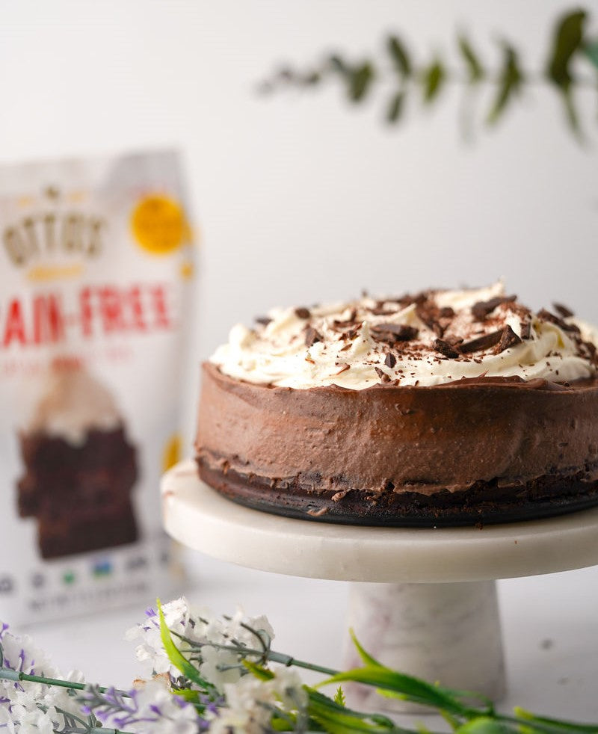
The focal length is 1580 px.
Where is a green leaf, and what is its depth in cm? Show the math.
Position in the image: (400, 688)
Edges: (327, 679), (466, 707)
Size in the image = √((466 - 327)² + (707 - 679)²) = 142 px
Real size ≈ 4.8 cm
Depth = focal length × real size / size in the image = 1580 × 4.8 / 142 = 53.4 cm
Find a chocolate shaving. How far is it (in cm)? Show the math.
Position in the image: (393, 332)
Edges: (371, 331), (418, 332)
Size in the image = √((418 - 371)² + (332 - 331)²) = 47 px
Real size ≈ 2.1 cm
Depth = focal length × real size / size in the image = 1580 × 2.1 / 47 = 70.6 cm
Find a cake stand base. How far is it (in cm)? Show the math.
Position in the image: (428, 636)
Edges: (349, 627), (500, 640)
Size in the image = √((500 - 349)² + (640 - 627)²) = 152 px
Real size ≈ 7.2 cm
Depth = focal length × real size / size in the image = 1580 × 7.2 / 152 = 74.8 cm
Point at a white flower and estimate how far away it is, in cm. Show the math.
Position in the image: (201, 638)
Edges: (126, 635), (268, 644)
Size in the image = √((268 - 126)² + (644 - 635)²) = 142 px
Real size ≈ 5.2 cm
Depth = focal length × real size / size in the image = 1580 × 5.2 / 142 = 57.9 cm
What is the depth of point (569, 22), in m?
0.56
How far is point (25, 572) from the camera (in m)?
0.91
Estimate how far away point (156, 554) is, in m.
0.94
